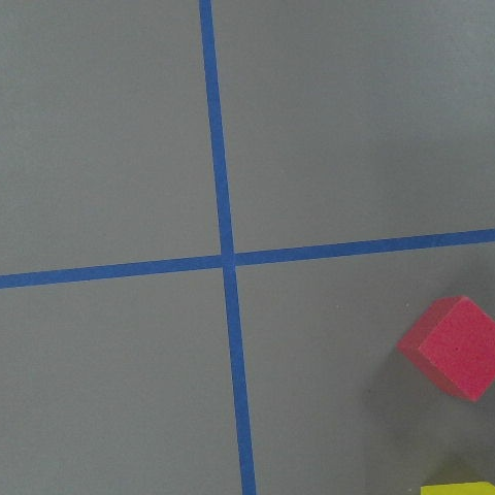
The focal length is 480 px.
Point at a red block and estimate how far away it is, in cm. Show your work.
Location: (459, 348)
Endpoints: (422, 314), (494, 379)
Size in the image = √((494 - 422)² + (379 - 314)²) = 97 px
Actual size ≈ 6.4 cm
Depth = focal length × actual size / size in the image = 480 × 6.4 / 97 = 31.7 cm
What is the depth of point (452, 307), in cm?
31.8
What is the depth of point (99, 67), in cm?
38.9
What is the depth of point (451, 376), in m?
0.31
